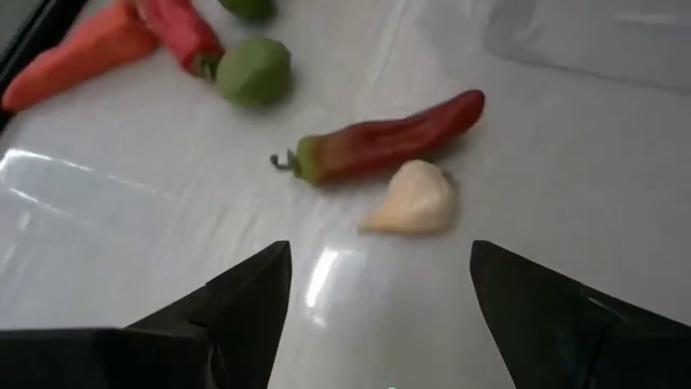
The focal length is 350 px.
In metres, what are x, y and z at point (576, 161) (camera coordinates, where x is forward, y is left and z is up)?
(0.234, -0.153, 0.025)

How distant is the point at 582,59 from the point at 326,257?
233mm

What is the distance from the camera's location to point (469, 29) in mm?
271

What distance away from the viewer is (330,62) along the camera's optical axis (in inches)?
11.15

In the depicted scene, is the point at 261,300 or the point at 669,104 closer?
the point at 261,300

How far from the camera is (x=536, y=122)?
0.245 m

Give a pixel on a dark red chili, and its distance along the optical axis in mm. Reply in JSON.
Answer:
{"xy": [384, 137], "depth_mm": 225}

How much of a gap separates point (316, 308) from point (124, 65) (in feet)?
0.913

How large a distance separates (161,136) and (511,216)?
27.9 centimetres

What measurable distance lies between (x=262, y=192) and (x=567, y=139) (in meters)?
0.219

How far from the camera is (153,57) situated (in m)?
0.312

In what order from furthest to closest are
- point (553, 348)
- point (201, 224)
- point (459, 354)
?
point (201, 224) > point (459, 354) > point (553, 348)

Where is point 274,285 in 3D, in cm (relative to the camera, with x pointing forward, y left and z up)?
(8.8, 1.9, -2.2)

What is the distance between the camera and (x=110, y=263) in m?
0.269

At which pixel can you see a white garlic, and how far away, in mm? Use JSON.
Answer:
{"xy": [416, 200], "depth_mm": 212}

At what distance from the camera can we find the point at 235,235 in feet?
0.849

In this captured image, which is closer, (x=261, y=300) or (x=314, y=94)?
(x=261, y=300)

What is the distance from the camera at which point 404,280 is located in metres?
0.232

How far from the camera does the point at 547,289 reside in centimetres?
7.2
